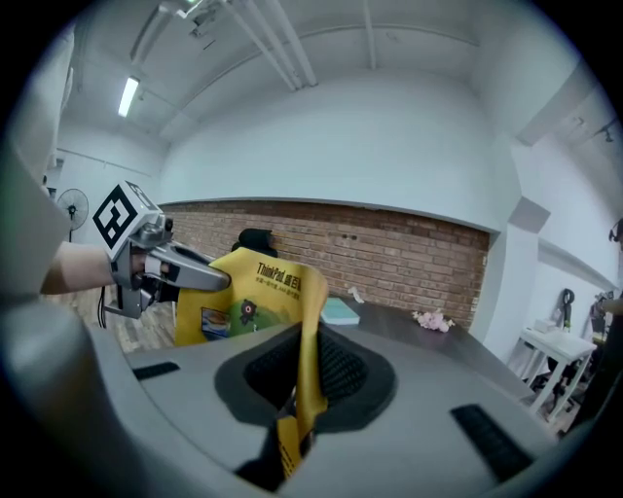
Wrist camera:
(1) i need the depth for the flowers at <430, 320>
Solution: about 636 mm
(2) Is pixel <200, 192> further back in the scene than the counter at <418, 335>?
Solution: yes
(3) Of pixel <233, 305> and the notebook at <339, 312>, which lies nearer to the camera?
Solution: pixel <233, 305>
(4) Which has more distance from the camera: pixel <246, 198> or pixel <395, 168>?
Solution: pixel <246, 198>
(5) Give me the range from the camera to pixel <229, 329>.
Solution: about 166 mm
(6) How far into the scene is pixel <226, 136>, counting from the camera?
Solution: about 1441 mm
